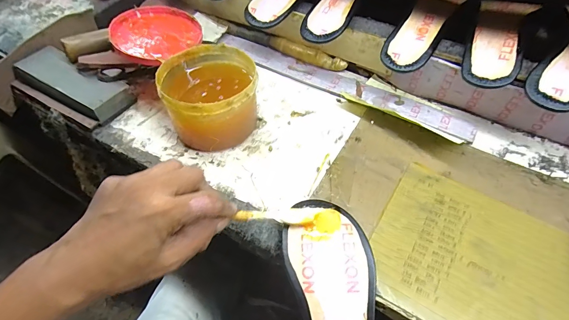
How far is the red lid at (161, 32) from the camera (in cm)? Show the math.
Edges: (108, 36), (202, 36)
Actual size parallel to the image plane ≈ 13.0 cm
Apparent size = 202 - 108 = 94 px
Focal length ≈ 330 px
Depth = focal length × actual size / apparent size = 330 × 13.0 / 94 = 45.6 cm
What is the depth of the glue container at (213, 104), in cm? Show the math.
Edges: (206, 44), (206, 151)
Actual size parallel to the image plane ≈ 13.9 cm
Apparent size = 151 - 44 = 107 px
Depth = focal length × actual size / apparent size = 330 × 13.9 / 107 = 42.9 cm
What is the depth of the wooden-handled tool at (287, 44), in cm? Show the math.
Edges: (227, 28), (346, 67)
Actual size parallel to the image plane ≈ 20.7 cm
Apparent size = √((346 - 227)² + (67 - 28)²) = 125 px
Depth = focal length × actual size / apparent size = 330 × 20.7 / 125 = 54.6 cm
